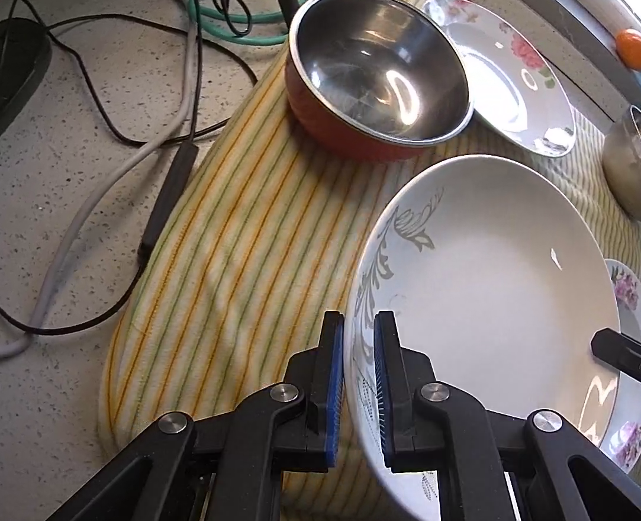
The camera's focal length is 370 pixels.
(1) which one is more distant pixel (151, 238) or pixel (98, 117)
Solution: pixel (98, 117)
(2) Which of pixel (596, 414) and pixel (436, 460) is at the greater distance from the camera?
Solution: pixel (596, 414)
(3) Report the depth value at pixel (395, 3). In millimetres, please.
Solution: 182
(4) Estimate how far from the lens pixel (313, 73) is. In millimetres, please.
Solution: 186
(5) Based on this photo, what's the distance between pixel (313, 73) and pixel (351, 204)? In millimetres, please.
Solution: 79
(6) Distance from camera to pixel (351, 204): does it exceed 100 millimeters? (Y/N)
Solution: Y
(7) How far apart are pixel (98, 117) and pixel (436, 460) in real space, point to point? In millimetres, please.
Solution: 260
